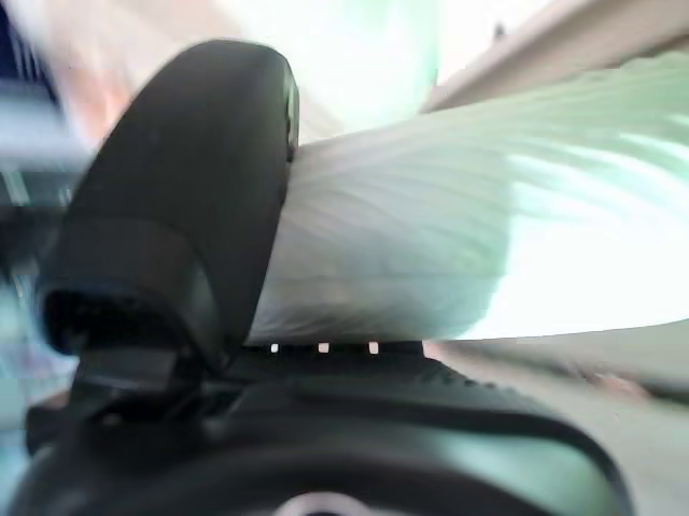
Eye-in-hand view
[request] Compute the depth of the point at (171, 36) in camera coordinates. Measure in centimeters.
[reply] Its depth is about 29.5cm.
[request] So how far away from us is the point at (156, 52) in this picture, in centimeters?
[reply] Its depth is about 29.1cm.
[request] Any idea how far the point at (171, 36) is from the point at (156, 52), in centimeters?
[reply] About 2.1cm, straight-line.
